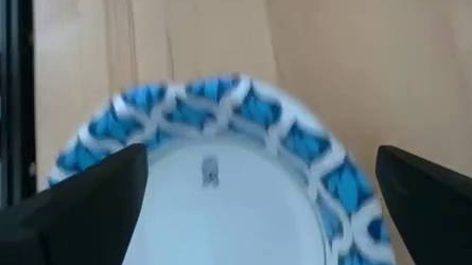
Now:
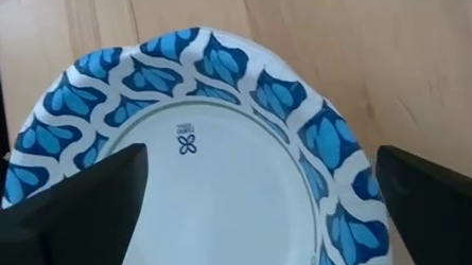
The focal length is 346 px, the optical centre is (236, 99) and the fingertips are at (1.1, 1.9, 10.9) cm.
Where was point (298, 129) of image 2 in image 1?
[320, 174]
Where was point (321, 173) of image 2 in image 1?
[338, 213]
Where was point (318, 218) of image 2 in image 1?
[329, 256]
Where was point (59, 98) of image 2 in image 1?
[104, 124]
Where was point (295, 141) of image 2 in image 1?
[315, 185]
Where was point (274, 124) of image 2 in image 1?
[296, 168]
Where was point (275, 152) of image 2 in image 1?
[293, 194]
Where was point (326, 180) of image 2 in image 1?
[341, 220]
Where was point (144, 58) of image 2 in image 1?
[187, 98]
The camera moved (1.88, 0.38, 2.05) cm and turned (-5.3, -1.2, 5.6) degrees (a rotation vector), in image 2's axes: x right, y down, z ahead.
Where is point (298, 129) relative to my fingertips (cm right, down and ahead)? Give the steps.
In image 1: (320, 174)
Lens distortion: small
With the camera's turn undone = (320, 174) rotated by (5.3, 1.2, -5.6) degrees = (332, 133)
Parallax in x = 332 - 298 = 34 px
Pixels from centre = 332 - 236 = 96 px
Depth = (focal length × move right - pixels from centre × move ahead) / parallax = (346 × 1.88 - 96 × 2.05) / 34 = (650.48 - 196.8) / 34 = 453.68 / 34 = 13.3 cm
Right of the camera = (x - centre x) × depth / focal length = (298 - 236) × 13.3 / 346 = 2.4 cm
Down from the camera = (y - centre y) × depth / focal length = (129 - 99) × 13.3 / 346 = 1.2 cm
From the fingertips = (right, down, depth) - fingertips = (2.4, 1.2, 13.3) - (1.1, 1.9, 10.9) = (1.3, -0.7, 2.4) cm
Is that point where the fingertips would close? no
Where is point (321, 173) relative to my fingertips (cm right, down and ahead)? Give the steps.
In image 1: (338, 213)
Lens distortion: small
With the camera's turn undone = (338, 213) rotated by (5.3, 1.2, -5.6) degrees = (352, 169)
Parallax in x = 352 - 321 = 31 px
Pixels from centre = 352 - 236 = 116 px
Depth = (focal length × move right - pixels from centre × move ahead) / parallax = (346 × 1.88 - 116 × 2.05) / 31 = (650.48 - 237.8) / 31 = 412.68 / 31 = 13.3 cm
Right of the camera = (x - centre x) × depth / focal length = (321 - 236) × 13.3 / 346 = 3.3 cm
Down from the camera = (y - centre y) × depth / focal length = (173 - 99) × 13.3 / 346 = 2.8 cm
From the fingertips = (right, down, depth) - fingertips = (3.3, 2.8, 13.3) - (1.1, 1.9, 10.9) = (2.2, 0.9, 2.4) cm
Is that point where the fingertips would close? no
